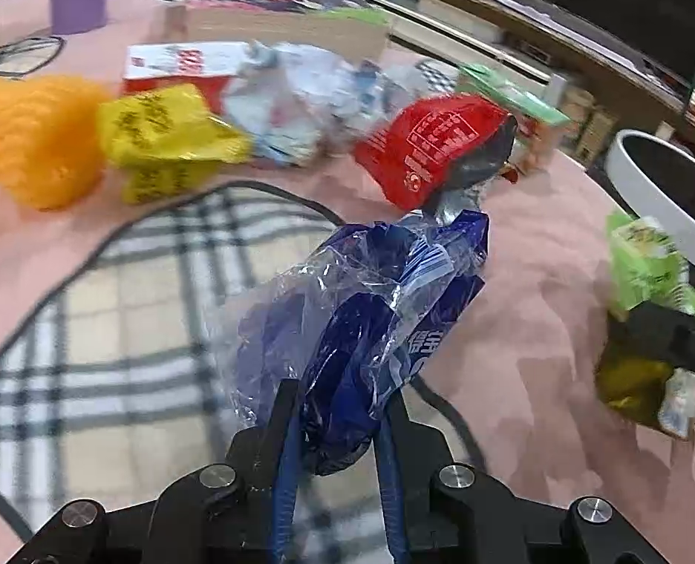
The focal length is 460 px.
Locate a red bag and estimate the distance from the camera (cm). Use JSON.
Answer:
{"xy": [431, 144], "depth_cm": 19.6}

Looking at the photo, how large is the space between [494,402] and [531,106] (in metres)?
0.218

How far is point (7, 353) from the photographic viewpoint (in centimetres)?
13.0

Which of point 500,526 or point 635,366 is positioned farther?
point 635,366

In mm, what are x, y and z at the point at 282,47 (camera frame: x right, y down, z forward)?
(-31, -116, 203)

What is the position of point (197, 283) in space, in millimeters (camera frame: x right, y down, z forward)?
(-59, 1, 174)

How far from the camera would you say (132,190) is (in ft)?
0.616

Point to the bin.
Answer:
(689,211)

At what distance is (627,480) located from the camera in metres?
0.151

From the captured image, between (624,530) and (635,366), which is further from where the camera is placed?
(635,366)

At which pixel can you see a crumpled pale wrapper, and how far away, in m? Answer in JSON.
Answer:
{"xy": [303, 100], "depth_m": 0.206}

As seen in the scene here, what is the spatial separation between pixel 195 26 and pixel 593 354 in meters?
0.350

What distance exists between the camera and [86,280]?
16.2 cm

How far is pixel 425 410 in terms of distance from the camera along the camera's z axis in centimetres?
15.8

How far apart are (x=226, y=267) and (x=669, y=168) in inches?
18.68

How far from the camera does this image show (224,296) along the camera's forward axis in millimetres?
173

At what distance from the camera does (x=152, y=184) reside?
0.627ft

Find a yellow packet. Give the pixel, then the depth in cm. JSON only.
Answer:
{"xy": [163, 136], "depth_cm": 17.6}

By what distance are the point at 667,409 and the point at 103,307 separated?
0.219 meters

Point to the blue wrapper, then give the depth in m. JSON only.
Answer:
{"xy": [370, 321], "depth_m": 0.113}

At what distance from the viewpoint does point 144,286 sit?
167 millimetres

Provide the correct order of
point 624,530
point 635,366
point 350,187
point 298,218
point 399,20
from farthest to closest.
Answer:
point 399,20
point 350,187
point 298,218
point 635,366
point 624,530

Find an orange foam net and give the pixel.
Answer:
(36, 136)
